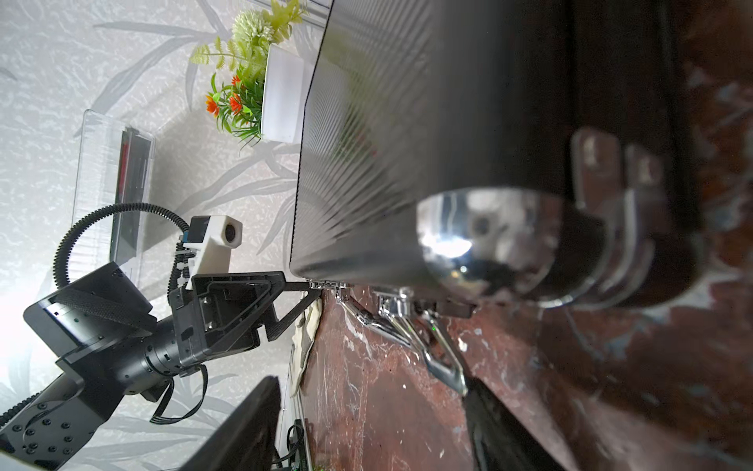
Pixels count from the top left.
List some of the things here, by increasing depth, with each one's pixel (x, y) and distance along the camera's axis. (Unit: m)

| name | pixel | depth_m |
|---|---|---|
| white flower pot | [288, 80] | 0.370 |
| artificial flower plant | [236, 106] | 0.389 |
| clear plastic wall shelf | [116, 157] | 0.424 |

